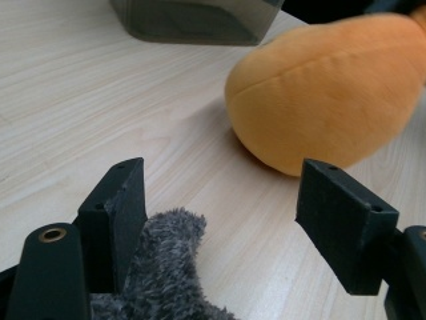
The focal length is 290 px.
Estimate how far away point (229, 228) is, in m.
0.192
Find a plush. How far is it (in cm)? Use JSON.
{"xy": [332, 91], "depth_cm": 18.3}
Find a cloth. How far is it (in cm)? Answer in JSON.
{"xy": [172, 263], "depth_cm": 12.5}
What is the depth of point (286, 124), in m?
0.199
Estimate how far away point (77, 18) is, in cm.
32.7
